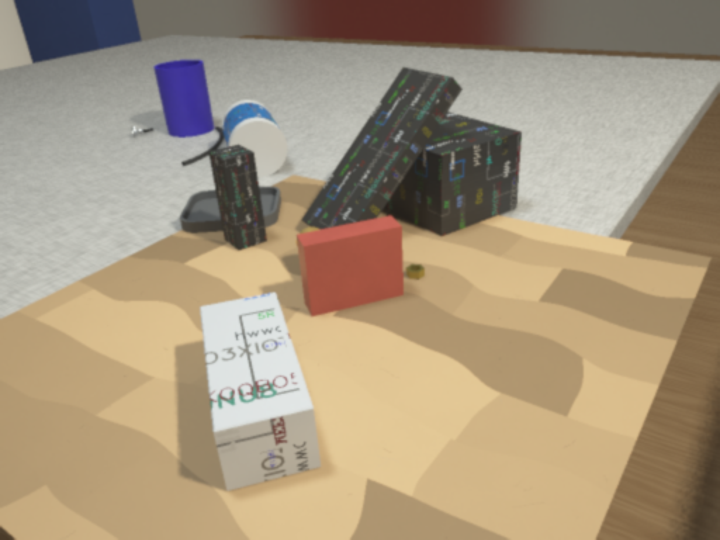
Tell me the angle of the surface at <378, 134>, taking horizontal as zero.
44 deg
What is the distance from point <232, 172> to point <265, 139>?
0.194m
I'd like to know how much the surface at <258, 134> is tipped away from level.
90 deg
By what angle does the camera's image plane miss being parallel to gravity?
29 deg
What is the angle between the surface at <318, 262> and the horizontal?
90 deg
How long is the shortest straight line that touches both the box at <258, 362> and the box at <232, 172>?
0.153m
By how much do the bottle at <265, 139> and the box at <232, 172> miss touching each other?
0.151m
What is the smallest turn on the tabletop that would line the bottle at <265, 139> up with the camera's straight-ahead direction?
14 deg
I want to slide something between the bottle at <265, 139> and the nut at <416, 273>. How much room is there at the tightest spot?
0.284m
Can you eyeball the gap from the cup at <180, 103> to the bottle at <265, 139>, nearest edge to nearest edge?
0.073m
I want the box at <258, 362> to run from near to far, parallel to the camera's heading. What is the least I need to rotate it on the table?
14 deg
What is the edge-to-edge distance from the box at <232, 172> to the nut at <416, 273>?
0.142m
